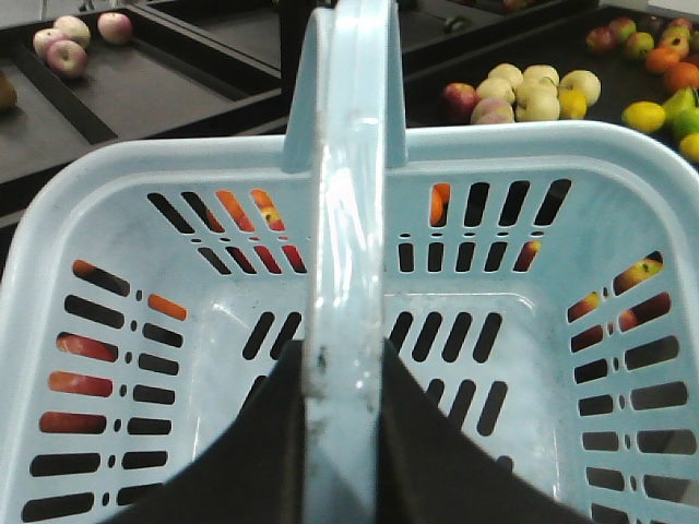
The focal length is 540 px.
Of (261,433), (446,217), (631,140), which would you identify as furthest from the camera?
(446,217)

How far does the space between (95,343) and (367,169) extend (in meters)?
0.196

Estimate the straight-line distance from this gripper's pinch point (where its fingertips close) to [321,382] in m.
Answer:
0.039

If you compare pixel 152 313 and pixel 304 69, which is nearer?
pixel 304 69

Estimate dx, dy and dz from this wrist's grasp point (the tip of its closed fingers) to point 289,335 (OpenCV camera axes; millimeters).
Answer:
(-27, 28, 216)

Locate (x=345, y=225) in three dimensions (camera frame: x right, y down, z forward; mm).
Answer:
(2, -3, 101)

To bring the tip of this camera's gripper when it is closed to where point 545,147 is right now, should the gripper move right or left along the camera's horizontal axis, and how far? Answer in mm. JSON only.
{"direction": "right", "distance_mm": 84}

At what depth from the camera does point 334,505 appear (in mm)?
80

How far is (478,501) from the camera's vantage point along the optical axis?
2.40 inches

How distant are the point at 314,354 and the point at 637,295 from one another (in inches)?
7.53

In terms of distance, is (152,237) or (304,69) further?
(152,237)

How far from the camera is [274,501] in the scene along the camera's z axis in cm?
6.2

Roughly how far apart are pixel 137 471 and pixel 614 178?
0.261 metres

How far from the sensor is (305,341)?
0.085 meters

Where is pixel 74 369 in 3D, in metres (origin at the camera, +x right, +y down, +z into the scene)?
(-0.111, 0.055, 0.236)

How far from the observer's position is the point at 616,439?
9.91 inches

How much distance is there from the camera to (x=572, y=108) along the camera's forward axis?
108.5 centimetres

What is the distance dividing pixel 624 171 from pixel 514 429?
0.151 metres

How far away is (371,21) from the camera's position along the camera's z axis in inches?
4.62

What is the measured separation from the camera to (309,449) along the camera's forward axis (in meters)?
0.079

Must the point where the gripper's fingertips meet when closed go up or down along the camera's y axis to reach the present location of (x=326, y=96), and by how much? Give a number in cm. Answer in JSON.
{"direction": "up", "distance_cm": 6.0}

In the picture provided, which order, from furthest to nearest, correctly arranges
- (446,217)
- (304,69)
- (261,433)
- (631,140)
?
(446,217), (631,140), (304,69), (261,433)

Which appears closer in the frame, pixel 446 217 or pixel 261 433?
pixel 261 433

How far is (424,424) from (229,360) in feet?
0.863

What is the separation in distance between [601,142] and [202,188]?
16.7 centimetres

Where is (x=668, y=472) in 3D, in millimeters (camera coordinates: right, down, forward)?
(127, 87, 207)

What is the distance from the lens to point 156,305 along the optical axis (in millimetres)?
301
